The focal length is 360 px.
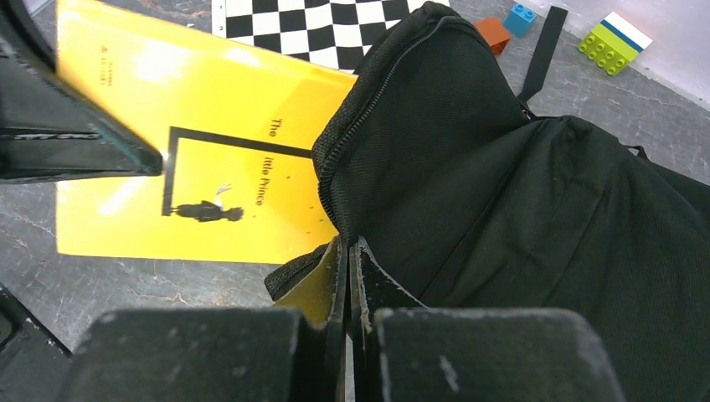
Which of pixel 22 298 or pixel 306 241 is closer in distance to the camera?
pixel 306 241

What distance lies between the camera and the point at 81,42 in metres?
0.184

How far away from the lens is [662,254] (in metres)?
0.341

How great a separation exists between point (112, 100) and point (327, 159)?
14.0cm

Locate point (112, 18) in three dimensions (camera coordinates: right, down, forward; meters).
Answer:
(-0.124, -0.095, 0.185)

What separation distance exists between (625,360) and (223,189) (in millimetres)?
368

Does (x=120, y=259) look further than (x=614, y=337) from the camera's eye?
Yes

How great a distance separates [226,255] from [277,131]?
99 millimetres

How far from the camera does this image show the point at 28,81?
0.177 m

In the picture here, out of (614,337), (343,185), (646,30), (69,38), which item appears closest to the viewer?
(343,185)

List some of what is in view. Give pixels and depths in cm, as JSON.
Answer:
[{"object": "yellow book", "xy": [209, 167], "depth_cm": 23.2}]

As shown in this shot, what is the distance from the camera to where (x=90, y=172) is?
0.203m

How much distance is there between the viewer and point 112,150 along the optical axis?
20.5 centimetres

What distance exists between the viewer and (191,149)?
223 millimetres

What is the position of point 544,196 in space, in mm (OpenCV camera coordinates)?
(184, -6, 347)

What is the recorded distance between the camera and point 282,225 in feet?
0.875

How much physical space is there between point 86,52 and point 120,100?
2.6cm

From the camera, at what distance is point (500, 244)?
33.6 cm
